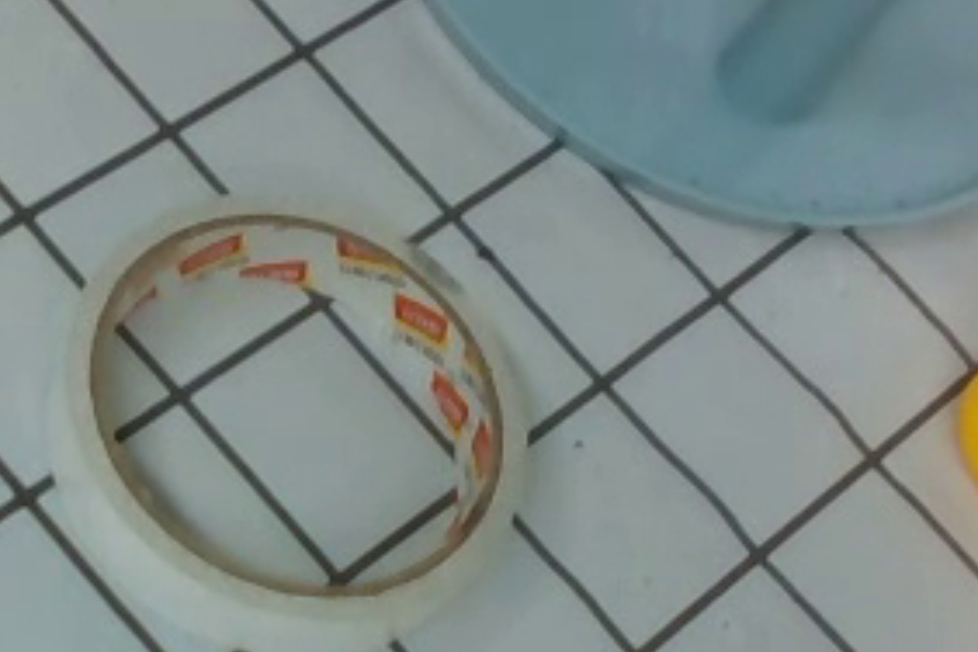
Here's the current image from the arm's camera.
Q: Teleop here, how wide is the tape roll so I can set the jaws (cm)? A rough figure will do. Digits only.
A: 9
